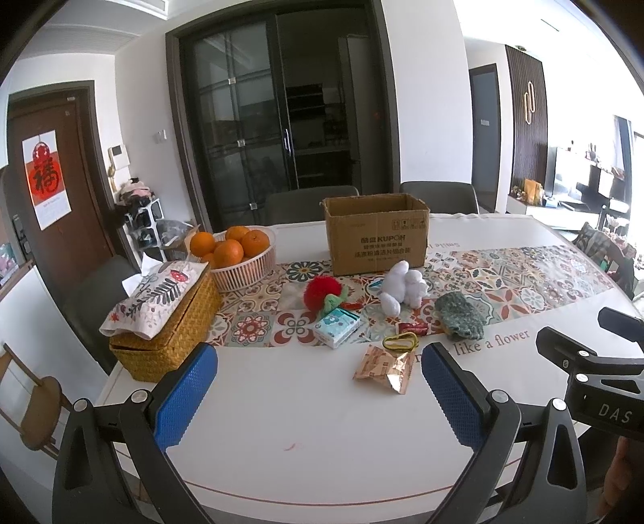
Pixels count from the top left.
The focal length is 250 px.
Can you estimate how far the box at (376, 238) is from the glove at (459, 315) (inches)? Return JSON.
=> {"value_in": 9.6}
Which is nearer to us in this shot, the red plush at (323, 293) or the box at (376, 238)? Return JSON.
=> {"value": "red plush"}
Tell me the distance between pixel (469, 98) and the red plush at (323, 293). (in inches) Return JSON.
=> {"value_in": 71.6}
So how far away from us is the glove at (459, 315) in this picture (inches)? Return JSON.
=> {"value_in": 15.7}
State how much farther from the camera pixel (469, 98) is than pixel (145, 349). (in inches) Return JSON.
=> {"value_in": 34.2}
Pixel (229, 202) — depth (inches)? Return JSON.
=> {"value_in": 71.4}
